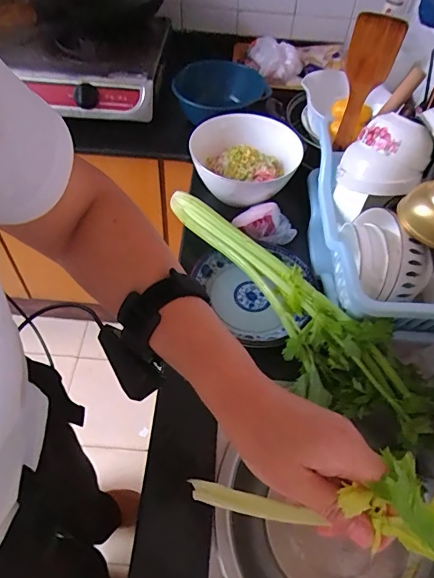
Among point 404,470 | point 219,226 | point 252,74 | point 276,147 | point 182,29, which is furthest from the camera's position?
point 182,29

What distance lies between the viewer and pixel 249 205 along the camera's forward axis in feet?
2.657

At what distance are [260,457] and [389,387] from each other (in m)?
0.347

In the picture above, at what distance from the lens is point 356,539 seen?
0.868ft

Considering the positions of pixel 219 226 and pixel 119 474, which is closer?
pixel 219 226

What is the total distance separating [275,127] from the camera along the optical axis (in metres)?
0.864

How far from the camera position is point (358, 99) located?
0.693 metres

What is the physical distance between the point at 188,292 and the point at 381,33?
50.7cm

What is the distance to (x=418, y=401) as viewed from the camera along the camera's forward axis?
0.547 m

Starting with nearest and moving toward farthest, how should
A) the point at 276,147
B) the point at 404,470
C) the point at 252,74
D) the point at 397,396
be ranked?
1. the point at 404,470
2. the point at 397,396
3. the point at 276,147
4. the point at 252,74

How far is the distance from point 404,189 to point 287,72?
0.652 meters

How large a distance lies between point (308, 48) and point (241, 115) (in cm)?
56.0

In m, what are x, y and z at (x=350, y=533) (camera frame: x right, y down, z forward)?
(0.083, 0.152, 0.267)

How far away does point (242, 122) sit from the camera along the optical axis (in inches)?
34.63

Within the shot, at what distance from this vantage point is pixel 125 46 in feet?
3.411

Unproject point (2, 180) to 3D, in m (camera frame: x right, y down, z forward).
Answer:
(-0.139, -0.070, 0.278)

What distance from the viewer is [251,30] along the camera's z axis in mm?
1292

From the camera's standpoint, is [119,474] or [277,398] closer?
[277,398]

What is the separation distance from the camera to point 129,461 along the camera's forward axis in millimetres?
1361

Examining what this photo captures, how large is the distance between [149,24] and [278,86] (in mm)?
362

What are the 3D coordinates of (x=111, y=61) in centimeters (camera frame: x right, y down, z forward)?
(-25.1, -54.3, 102.4)

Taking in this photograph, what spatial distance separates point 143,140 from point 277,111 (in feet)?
1.046

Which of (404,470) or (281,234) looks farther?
(281,234)
